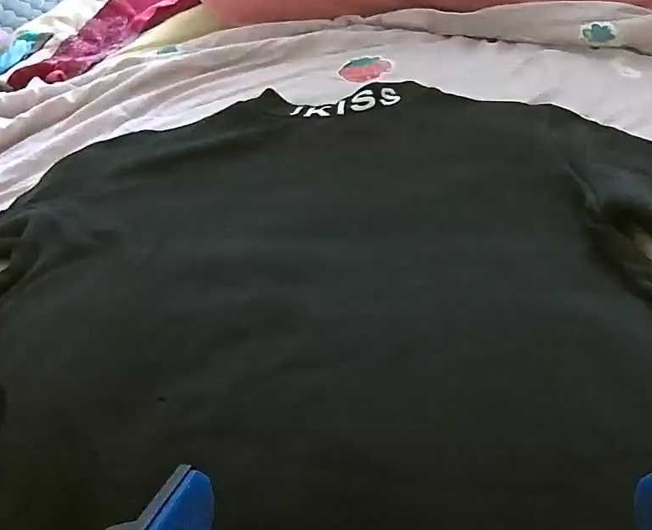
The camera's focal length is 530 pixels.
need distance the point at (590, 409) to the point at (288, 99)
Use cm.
40.9 cm
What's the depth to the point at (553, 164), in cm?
30.2 cm
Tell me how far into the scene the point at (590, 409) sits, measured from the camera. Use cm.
16.8 cm
